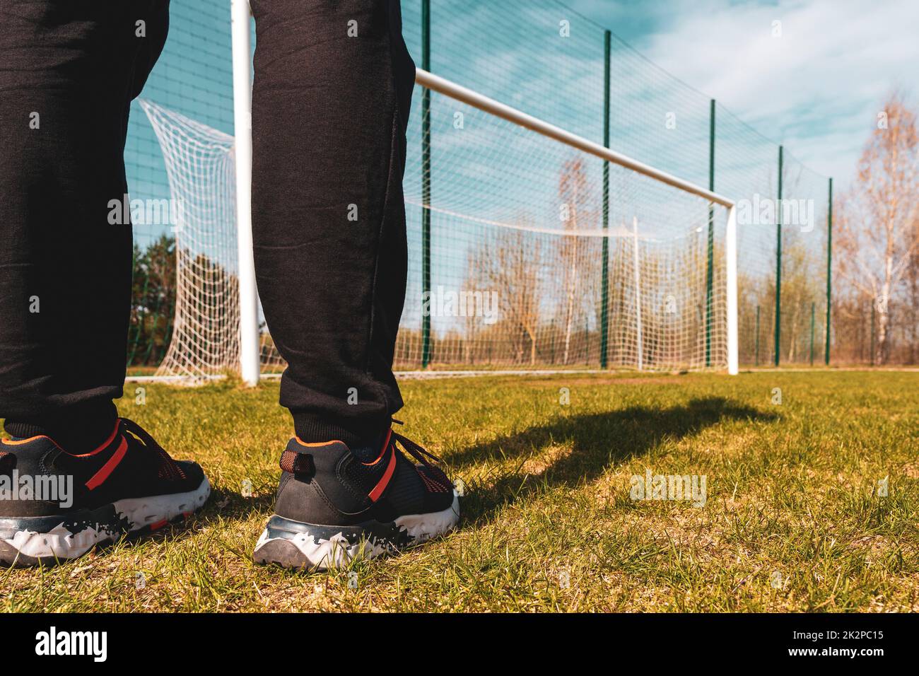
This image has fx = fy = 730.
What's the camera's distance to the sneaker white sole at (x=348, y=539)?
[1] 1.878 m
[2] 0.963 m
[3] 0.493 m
2
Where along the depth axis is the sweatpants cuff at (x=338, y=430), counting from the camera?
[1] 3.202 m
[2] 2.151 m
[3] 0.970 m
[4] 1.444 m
3
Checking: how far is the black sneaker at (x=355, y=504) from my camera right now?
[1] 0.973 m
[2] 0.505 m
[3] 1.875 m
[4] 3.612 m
1
